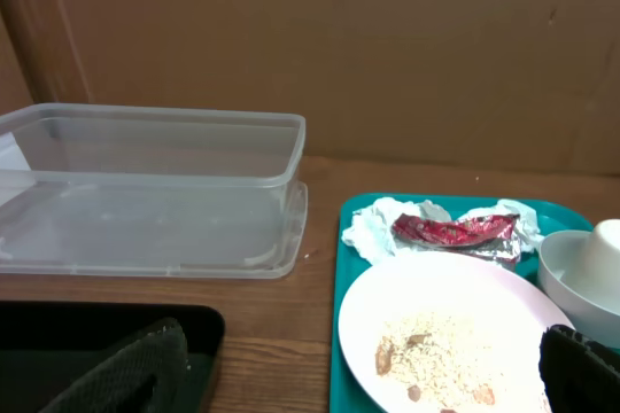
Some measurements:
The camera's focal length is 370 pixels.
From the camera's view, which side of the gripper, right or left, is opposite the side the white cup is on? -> left
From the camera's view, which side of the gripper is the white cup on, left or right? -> right
